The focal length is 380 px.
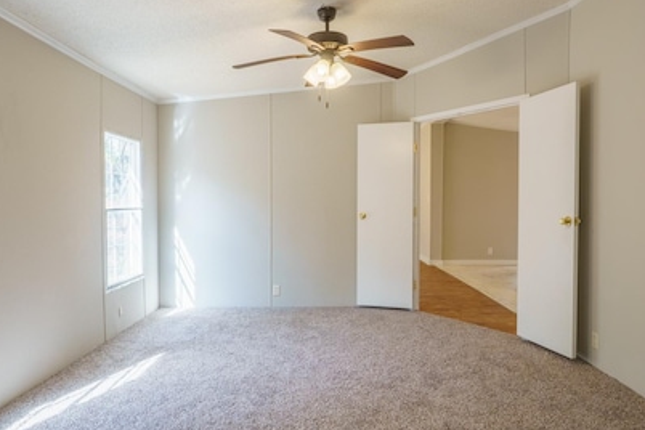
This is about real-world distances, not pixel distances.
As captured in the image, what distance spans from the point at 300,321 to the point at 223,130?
2506 mm

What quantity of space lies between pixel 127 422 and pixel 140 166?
2955 millimetres

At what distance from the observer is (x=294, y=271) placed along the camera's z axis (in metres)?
4.76

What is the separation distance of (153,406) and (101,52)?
2.95 metres

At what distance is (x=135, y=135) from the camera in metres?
4.39

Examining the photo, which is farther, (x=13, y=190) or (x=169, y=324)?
(x=169, y=324)

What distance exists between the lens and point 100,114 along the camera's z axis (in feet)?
12.3

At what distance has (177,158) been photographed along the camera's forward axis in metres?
4.88

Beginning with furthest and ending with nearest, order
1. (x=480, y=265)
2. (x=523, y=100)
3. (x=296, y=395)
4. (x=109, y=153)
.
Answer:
1. (x=480, y=265)
2. (x=109, y=153)
3. (x=523, y=100)
4. (x=296, y=395)

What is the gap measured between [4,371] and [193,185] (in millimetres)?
2645

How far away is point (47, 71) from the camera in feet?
9.97

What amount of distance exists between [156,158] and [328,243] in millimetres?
2444

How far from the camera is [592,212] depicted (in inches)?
108

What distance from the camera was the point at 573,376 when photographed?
108 inches

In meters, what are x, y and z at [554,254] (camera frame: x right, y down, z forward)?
(1.86, 0.31, 2.99)

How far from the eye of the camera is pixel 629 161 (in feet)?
7.86

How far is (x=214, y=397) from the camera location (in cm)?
269

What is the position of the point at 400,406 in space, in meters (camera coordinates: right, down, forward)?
(0.51, 1.22, 2.50)

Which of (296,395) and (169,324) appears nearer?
(296,395)

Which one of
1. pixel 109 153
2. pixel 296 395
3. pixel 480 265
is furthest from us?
pixel 480 265

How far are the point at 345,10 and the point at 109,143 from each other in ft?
9.52

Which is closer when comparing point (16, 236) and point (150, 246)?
point (16, 236)

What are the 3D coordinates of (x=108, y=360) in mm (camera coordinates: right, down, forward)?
(-1823, 1224, 3402)
